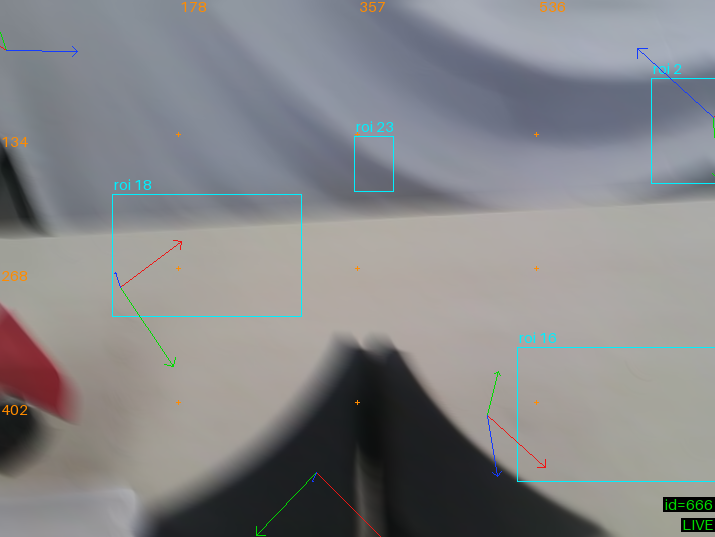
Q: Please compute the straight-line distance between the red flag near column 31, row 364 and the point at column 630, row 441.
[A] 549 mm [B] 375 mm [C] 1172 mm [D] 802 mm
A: B
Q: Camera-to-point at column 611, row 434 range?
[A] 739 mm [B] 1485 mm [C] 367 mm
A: C
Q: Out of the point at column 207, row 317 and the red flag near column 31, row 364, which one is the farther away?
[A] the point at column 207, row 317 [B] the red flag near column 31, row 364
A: A
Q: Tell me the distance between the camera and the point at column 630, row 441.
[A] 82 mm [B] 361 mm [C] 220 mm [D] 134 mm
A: B
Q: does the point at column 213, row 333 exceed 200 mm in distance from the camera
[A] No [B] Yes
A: B
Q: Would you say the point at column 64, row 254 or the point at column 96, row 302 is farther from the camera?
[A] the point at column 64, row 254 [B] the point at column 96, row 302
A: A
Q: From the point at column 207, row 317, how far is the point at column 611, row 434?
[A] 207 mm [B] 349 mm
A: B
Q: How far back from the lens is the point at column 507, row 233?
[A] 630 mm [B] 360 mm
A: A
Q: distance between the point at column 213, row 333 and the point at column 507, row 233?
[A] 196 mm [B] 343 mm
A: B
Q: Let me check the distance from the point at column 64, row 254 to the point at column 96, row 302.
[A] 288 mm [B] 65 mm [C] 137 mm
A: C
